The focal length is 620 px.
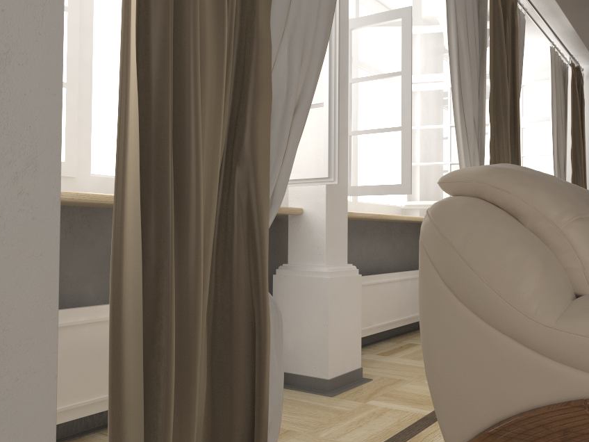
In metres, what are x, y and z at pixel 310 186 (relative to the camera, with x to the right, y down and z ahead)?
(0.07, -0.16, 2.78)

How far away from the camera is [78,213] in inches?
81.7

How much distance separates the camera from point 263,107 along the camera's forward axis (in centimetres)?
163

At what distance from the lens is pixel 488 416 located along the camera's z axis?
1.56m

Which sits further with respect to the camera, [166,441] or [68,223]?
[68,223]

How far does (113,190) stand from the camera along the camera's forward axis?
2340 millimetres

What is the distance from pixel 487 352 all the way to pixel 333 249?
1.27m

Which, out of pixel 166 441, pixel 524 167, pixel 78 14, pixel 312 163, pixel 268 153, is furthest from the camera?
pixel 312 163

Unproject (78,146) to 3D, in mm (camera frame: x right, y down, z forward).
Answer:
(-781, -270, 2208)

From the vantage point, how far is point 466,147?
3226 millimetres

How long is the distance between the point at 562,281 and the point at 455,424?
17.8 inches

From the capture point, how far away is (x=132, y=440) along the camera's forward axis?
49.5 inches

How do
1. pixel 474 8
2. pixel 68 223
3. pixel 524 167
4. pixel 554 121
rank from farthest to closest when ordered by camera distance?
pixel 554 121, pixel 474 8, pixel 68 223, pixel 524 167

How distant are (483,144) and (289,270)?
1475 millimetres

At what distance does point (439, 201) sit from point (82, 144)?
1.29 meters

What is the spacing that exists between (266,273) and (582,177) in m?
4.53

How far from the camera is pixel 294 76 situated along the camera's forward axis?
186 cm

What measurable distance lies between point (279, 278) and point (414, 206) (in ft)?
6.56

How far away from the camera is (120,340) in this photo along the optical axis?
1.28 meters

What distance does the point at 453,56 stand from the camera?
308 centimetres

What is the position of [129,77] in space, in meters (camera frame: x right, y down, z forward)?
(-0.35, -0.30, 1.29)

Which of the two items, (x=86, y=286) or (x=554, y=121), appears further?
(x=554, y=121)
